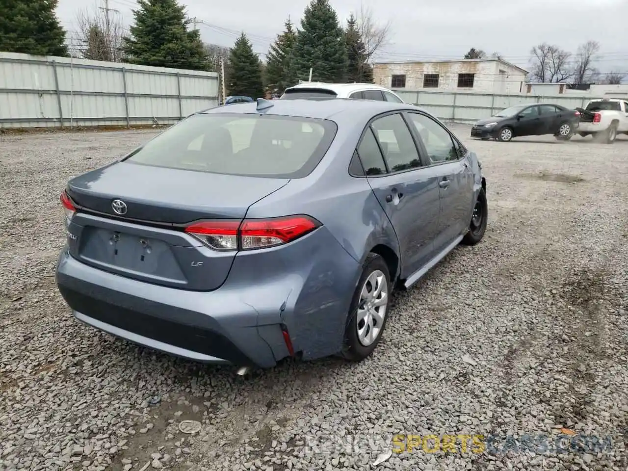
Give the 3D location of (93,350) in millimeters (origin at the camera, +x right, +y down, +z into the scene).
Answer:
(-1416, 739, 3102)

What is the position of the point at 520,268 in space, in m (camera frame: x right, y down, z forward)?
(2.03, 0.33, 4.76)

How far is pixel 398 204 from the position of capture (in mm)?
3227

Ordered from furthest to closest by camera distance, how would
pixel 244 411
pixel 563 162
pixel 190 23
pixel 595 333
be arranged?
pixel 190 23
pixel 563 162
pixel 595 333
pixel 244 411

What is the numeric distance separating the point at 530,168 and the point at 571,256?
6.94m

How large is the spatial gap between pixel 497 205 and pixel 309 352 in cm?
577

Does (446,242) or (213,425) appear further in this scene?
(446,242)

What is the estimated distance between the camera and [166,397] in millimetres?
2672

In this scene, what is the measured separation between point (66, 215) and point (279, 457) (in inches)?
70.6

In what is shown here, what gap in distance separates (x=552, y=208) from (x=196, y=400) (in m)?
6.46

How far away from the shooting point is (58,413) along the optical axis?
2.50m

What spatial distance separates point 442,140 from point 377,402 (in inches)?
104

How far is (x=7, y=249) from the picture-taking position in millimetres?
4863

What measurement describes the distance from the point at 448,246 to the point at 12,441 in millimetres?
3491

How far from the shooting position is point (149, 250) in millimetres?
2408

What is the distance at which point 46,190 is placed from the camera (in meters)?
7.54

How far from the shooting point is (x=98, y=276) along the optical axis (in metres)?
2.58

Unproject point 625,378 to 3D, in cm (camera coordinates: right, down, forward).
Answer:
(188, 86, 291)

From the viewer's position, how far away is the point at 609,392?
2773 millimetres

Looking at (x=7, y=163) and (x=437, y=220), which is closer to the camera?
(x=437, y=220)

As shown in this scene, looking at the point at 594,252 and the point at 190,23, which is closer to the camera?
the point at 594,252

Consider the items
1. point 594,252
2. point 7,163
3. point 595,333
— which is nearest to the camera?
point 595,333

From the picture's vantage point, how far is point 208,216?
226cm
